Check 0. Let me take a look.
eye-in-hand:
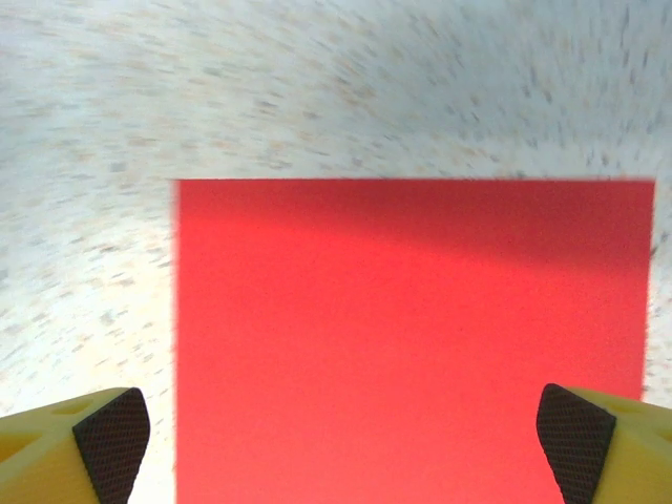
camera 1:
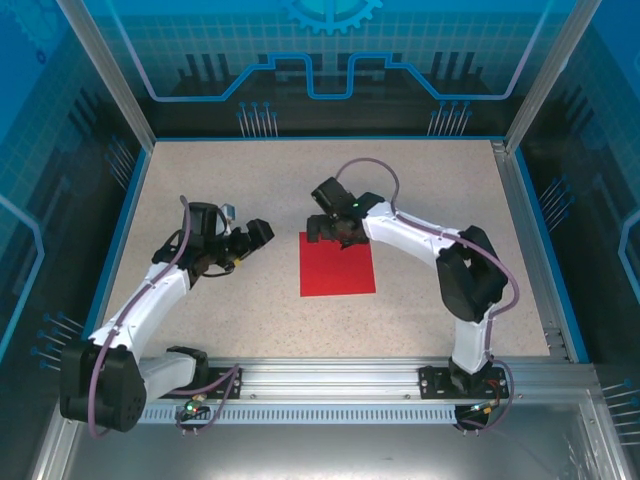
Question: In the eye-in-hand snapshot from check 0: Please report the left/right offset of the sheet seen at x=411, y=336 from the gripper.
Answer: 2.9 centimetres to the right

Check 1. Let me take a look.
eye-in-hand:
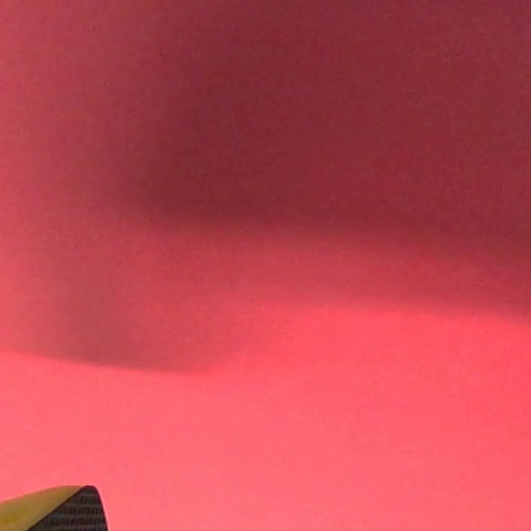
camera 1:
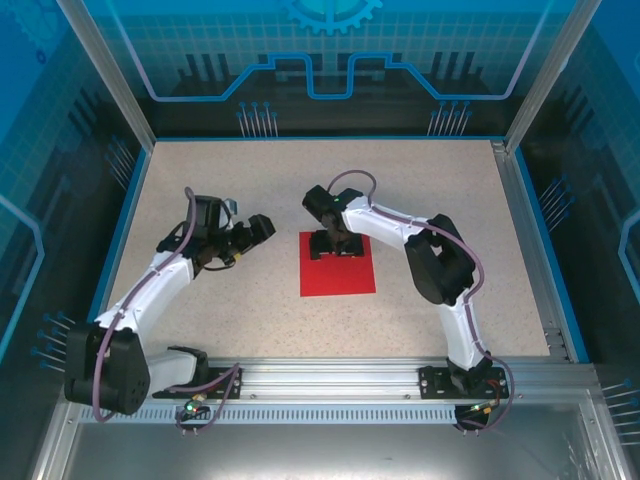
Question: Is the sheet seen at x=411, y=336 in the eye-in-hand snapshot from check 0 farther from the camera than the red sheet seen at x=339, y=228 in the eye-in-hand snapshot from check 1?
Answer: yes

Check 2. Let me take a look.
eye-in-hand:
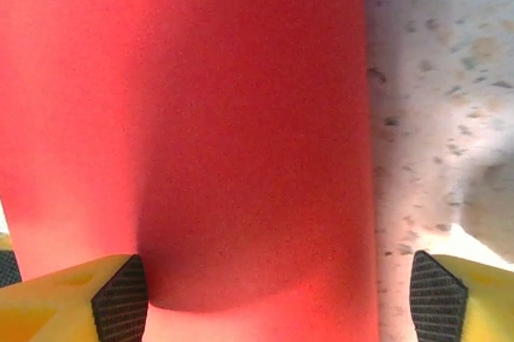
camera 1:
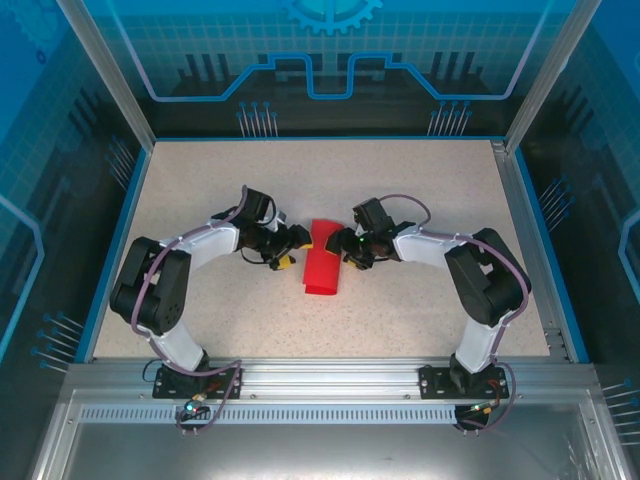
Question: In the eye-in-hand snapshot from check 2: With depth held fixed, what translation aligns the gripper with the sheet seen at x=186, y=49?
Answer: 1.6 centimetres to the left, 4.4 centimetres up

